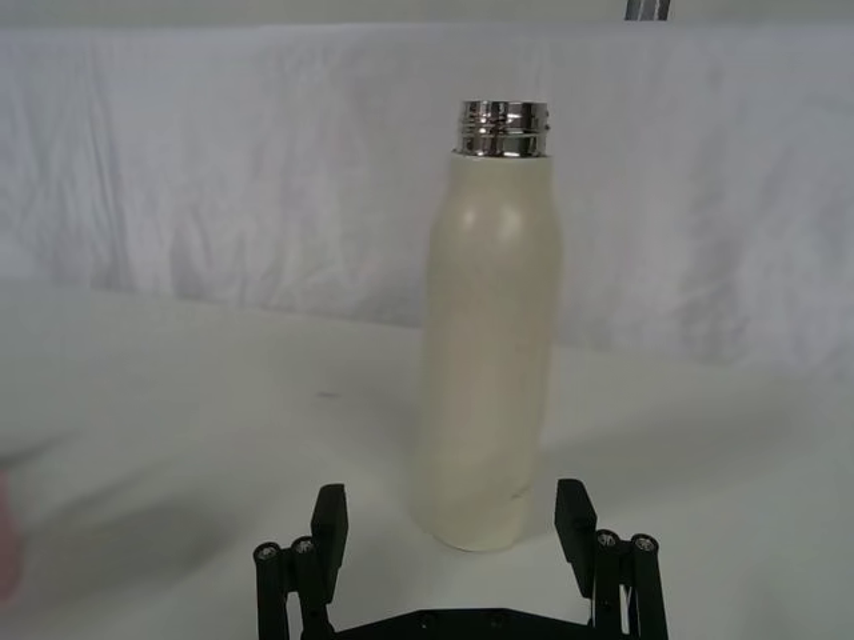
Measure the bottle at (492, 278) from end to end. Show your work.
Real size: about 23.0 cm
Opposite edges: (467, 550), (510, 101)
Size in pixels = sqrt((510 - 467)^2 + (550 - 101)^2) = 451 px
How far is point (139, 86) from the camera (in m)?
0.632
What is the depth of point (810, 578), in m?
0.276
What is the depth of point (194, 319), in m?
0.595
